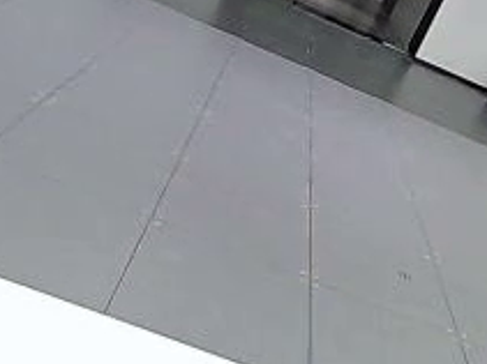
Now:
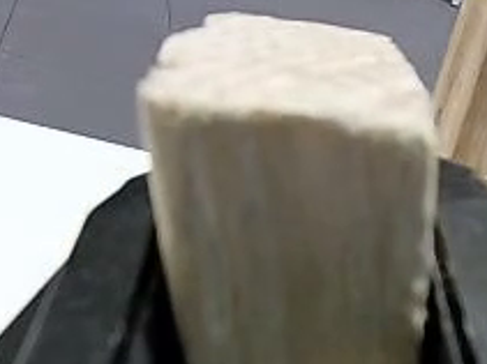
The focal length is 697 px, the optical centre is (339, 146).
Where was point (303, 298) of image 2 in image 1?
out of view
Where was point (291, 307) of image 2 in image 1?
out of view
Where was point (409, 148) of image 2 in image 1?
moved
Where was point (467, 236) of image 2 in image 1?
moved
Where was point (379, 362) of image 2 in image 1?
out of view
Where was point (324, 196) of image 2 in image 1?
moved
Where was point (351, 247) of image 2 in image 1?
out of view
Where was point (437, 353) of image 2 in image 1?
on the gripper
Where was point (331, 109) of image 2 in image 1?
out of view
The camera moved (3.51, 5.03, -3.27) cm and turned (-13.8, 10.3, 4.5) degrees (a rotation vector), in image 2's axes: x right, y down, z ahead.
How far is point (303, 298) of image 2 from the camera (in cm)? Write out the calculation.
Match in image 1: out of view, so can't triangulate
Depth: about 6.3 cm
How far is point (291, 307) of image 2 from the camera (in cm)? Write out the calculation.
Match in image 1: out of view, so can't triangulate
Depth: about 6.4 cm
